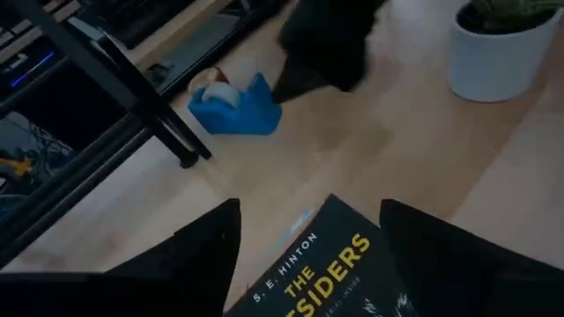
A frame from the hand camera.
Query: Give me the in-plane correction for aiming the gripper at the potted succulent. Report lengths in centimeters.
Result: right: 17.2 / up: 7.8
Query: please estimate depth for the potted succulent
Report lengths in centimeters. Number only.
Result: 23.3
